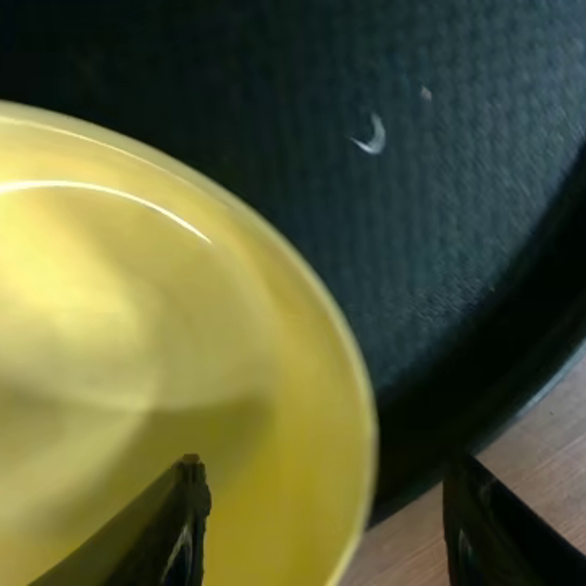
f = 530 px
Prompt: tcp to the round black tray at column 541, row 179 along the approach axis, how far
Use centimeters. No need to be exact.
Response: 6 cm

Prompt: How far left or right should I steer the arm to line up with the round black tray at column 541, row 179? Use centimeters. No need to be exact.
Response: right: 6 cm

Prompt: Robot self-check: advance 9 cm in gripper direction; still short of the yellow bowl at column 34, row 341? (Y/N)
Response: N

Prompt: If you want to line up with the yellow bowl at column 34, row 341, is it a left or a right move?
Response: left

